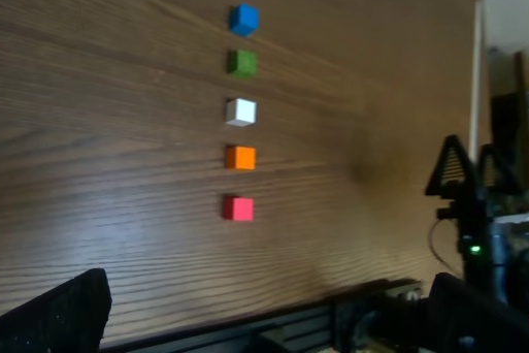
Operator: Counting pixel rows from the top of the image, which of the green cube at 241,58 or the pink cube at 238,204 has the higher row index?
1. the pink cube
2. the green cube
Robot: 1
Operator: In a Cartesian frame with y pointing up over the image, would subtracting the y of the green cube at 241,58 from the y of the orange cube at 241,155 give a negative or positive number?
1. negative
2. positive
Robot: 1
